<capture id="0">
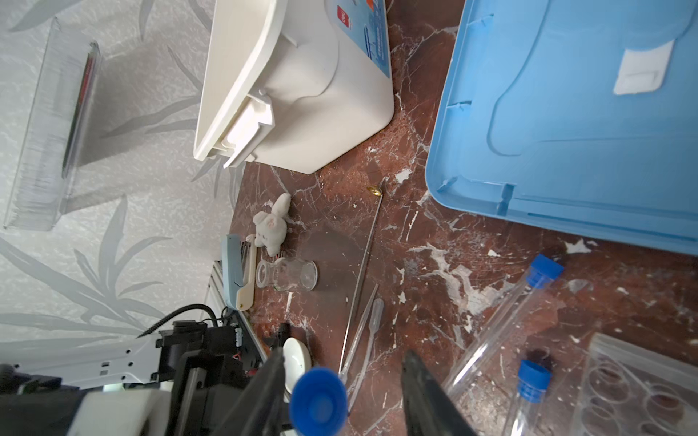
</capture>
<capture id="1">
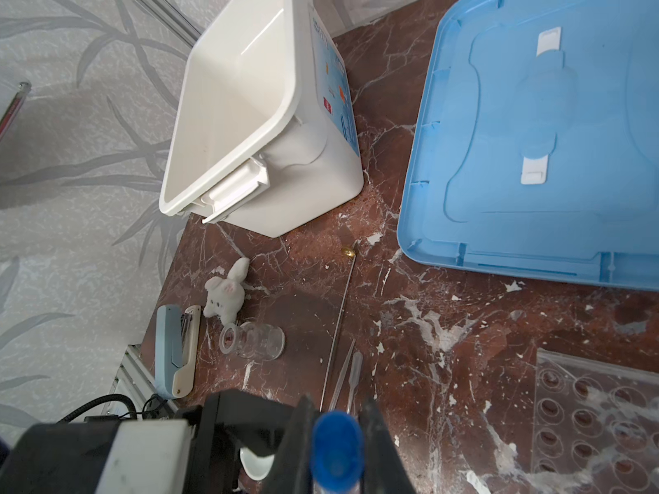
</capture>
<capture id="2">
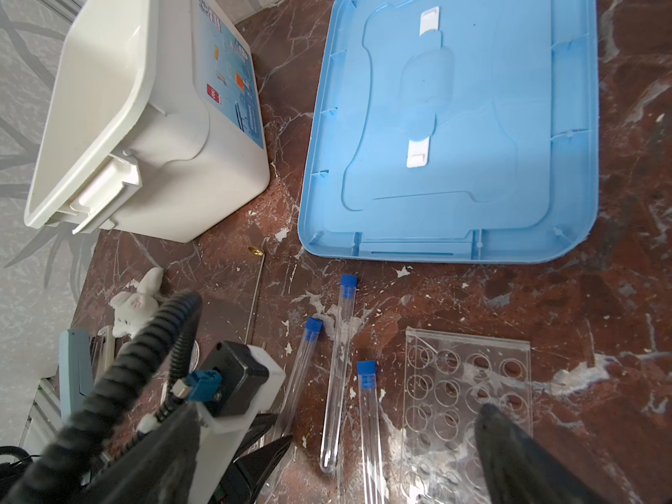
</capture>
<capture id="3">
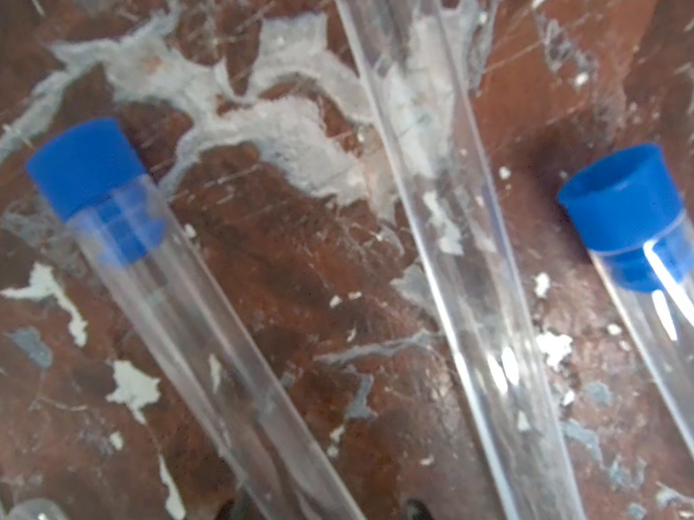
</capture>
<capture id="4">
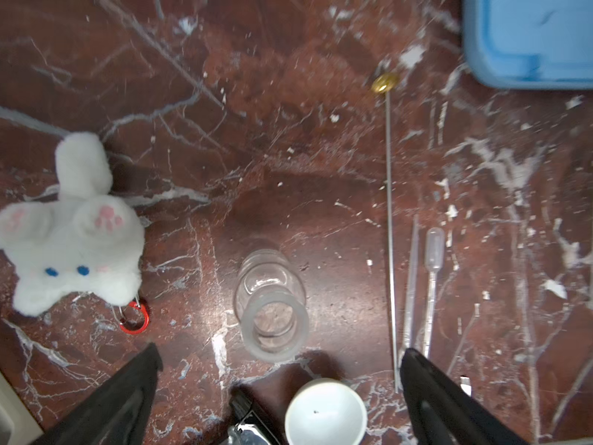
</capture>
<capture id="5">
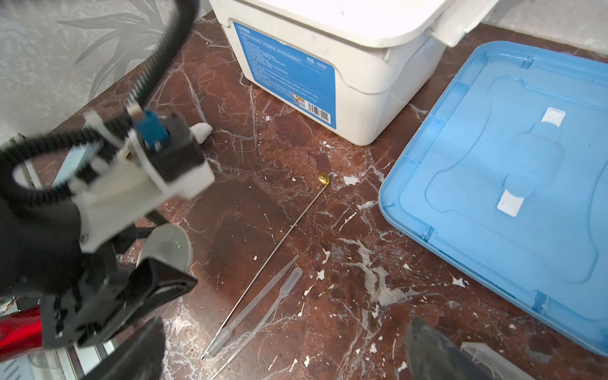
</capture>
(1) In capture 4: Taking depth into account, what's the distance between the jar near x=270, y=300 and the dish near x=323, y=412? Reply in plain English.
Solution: The jar near x=270, y=300 and the dish near x=323, y=412 are 153 mm apart.
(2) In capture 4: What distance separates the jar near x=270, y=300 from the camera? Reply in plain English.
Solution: The jar near x=270, y=300 sits 123 mm from the camera.
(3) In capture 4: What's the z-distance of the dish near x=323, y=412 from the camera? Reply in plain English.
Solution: In camera coordinates, the dish near x=323, y=412 has a depth of 216 mm.
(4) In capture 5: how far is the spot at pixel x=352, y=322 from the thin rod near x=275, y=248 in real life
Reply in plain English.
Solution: The 3D distance between the thin rod near x=275, y=248 and the spot at pixel x=352, y=322 comes to 114 mm.
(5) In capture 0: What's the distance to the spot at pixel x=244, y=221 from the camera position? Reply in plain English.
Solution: Looking through the camera, the spot at pixel x=244, y=221 is about 631 mm away.
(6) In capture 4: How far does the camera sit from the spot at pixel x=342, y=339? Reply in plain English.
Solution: The distance from the camera to the spot at pixel x=342, y=339 is 220 mm.
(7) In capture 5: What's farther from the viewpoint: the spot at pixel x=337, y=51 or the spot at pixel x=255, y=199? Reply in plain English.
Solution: Between the spot at pixel x=337, y=51 and the spot at pixel x=255, y=199, the object deeper in the scene is the spot at pixel x=255, y=199.
